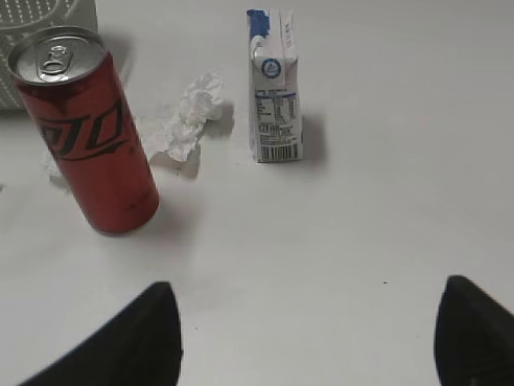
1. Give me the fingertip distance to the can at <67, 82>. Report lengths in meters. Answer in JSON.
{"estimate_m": 0.225}
